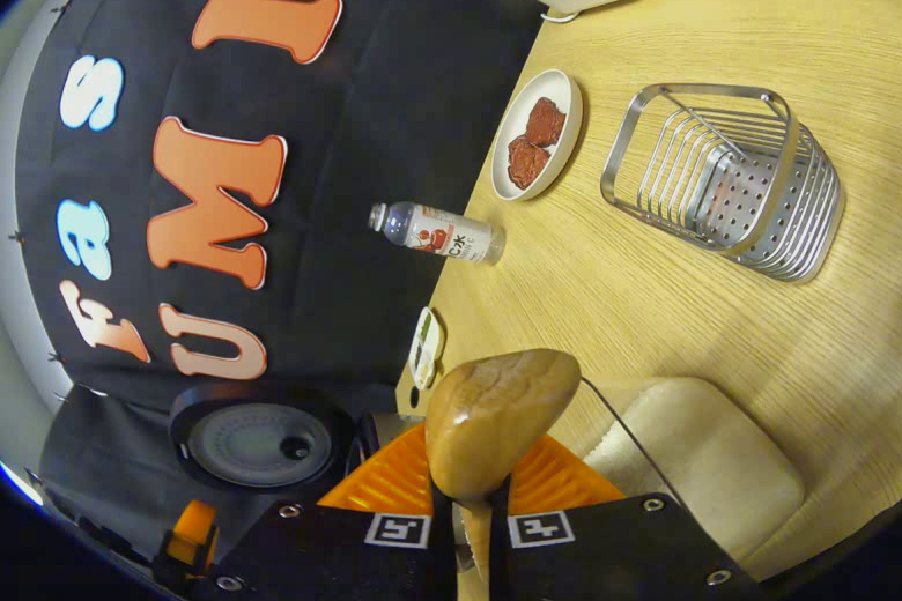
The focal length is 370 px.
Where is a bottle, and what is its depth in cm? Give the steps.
Location: (423, 228)
Endpoints: (371, 216), (502, 247)
Apparent size = sqrt((502 - 371)**2 + (247 - 216)**2) = 135 px
True size ~ 18.7 cm
Distance from the camera = focal length * true size / apparent size = 370 * 18.7 / 135 = 51.3 cm
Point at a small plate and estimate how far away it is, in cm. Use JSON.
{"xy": [552, 87], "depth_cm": 45.1}
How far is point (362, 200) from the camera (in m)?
0.691
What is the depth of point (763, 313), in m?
0.159
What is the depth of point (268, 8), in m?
0.458
